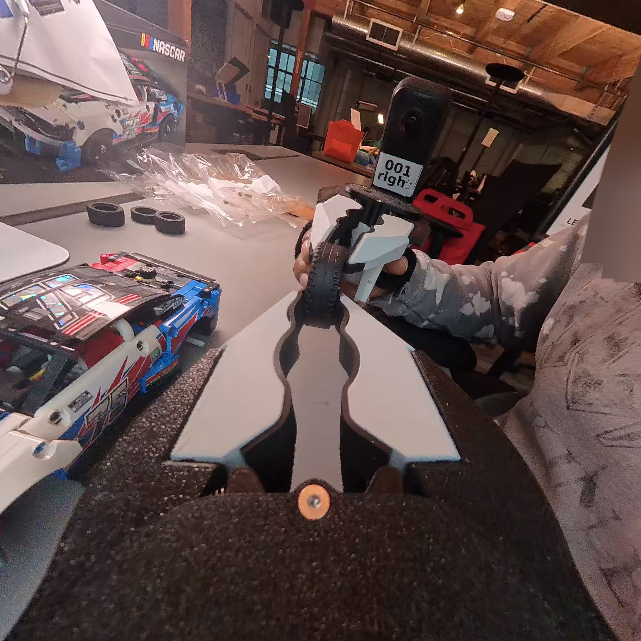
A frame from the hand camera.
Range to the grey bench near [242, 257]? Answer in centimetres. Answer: Approx. 45.6 cm
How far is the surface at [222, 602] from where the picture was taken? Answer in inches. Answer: Approx. 1.6 in
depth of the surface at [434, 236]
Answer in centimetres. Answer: Approx. 109.2 cm
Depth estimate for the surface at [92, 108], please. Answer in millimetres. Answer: Approx. 474 mm
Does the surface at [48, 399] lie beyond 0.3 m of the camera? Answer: No
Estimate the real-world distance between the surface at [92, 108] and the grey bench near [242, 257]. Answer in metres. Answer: Approx. 0.357 m
